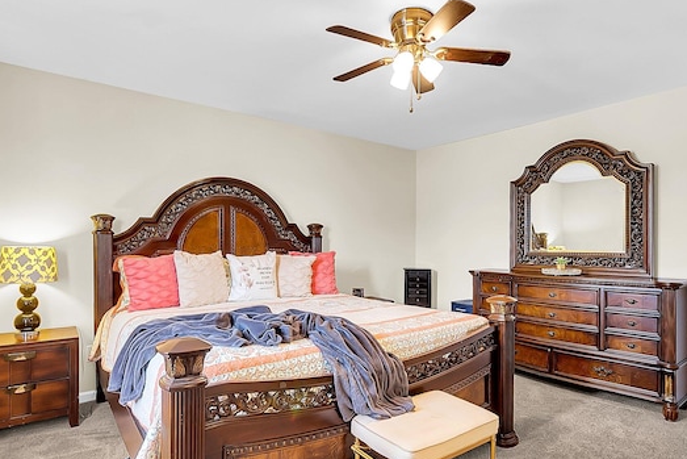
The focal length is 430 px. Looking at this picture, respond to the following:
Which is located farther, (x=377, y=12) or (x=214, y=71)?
(x=214, y=71)

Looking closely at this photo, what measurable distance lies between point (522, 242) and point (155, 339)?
3763 mm

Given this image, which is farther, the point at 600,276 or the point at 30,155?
the point at 600,276

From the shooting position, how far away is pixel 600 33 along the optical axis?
8.69ft

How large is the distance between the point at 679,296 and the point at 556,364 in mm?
1140

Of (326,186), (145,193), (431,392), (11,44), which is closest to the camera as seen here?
(431,392)

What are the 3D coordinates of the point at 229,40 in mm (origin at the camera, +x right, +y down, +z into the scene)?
(-736, -1219, 2777)

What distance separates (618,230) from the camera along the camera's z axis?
3.91 m

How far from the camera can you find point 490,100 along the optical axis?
3.89 m

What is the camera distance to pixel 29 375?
2913mm

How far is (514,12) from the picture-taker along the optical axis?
2.42 metres

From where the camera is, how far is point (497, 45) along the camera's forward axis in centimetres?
283

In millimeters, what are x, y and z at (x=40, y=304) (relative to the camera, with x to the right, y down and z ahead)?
(-2308, 568, 3336)

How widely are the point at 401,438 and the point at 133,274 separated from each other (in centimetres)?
244

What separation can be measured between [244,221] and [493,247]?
279 centimetres

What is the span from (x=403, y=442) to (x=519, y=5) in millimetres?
2280

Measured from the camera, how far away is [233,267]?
3.75 meters

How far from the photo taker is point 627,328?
3.50 meters

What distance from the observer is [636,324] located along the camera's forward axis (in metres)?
3.45

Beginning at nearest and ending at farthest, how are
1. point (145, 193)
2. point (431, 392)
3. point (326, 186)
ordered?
point (431, 392)
point (145, 193)
point (326, 186)

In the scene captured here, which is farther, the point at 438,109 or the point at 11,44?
the point at 438,109

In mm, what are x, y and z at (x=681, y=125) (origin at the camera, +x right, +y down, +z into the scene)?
(2804, -863, 3568)

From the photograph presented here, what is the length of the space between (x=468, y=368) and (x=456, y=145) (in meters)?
3.40
